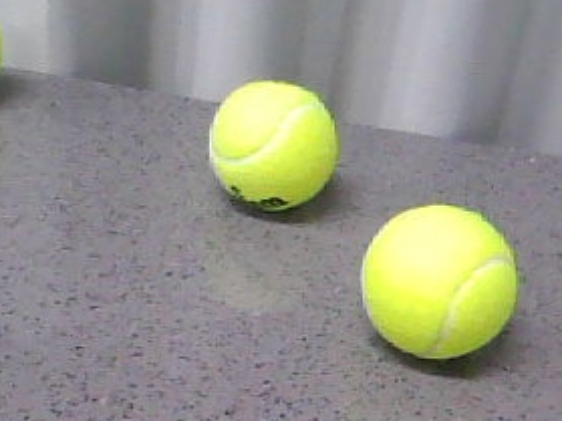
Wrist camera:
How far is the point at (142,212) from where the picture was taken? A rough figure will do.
It's about 51 centimetres away.
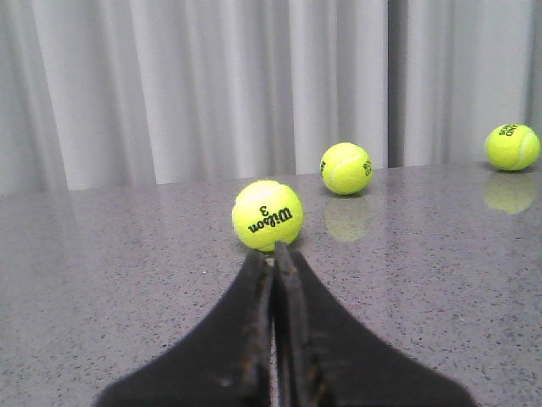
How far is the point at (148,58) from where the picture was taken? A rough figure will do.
It's about 62 centimetres away.
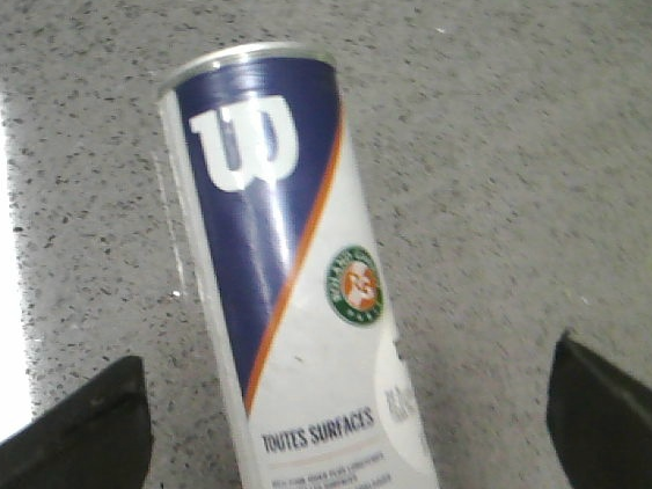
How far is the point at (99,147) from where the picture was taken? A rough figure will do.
It's about 25 centimetres away.
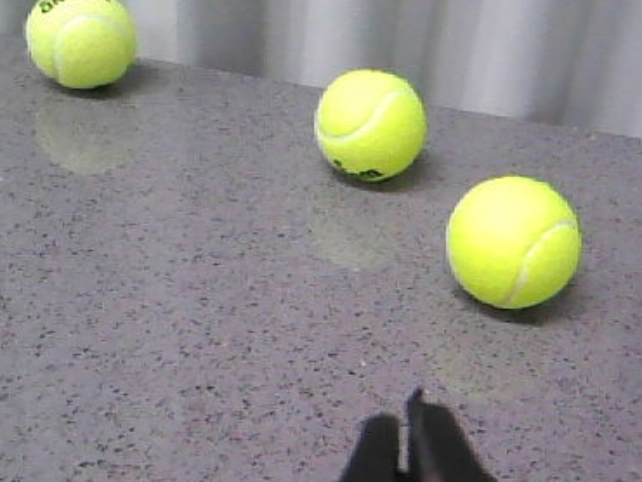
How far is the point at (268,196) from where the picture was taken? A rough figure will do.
It's about 50 centimetres away.
